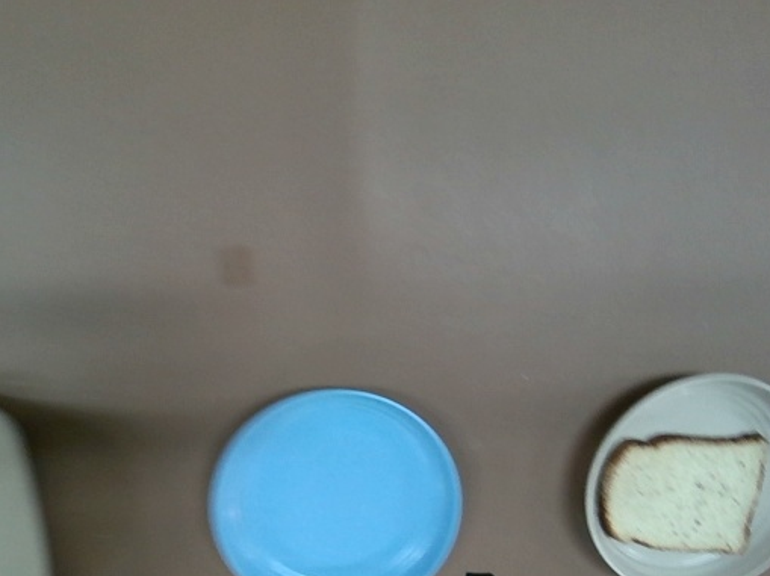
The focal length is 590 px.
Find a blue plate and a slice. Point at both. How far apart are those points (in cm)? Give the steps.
Blue plate: at (335, 496), depth ≈ 48.5 cm
Slice: at (675, 493), depth ≈ 49.0 cm
Difference across the image ≈ 28.7 cm
Depth difference = 49.0 - 48.5 = 0.5 cm
Total distance = √(difference across the image² + depth difference²) = √(28.7² + 0.5²) = 28.7 cm
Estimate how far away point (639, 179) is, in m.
0.45
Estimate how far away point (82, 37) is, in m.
0.41
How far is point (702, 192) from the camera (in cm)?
45.8
